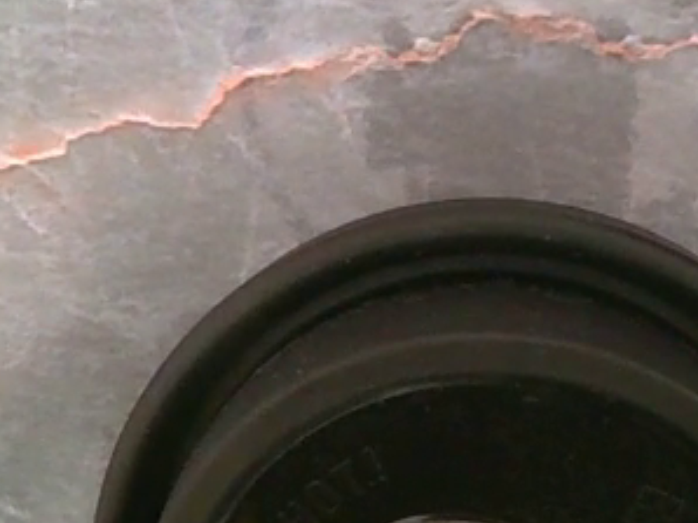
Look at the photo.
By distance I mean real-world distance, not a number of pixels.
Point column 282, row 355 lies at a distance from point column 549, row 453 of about 3cm.
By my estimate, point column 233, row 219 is 11cm from the camera.
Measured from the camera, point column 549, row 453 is 8cm away.
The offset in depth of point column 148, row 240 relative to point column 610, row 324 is 2cm.
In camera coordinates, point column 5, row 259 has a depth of 11cm.
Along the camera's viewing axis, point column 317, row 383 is 8cm out.
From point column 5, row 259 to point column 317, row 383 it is 5cm.
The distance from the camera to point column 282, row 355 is 10cm.
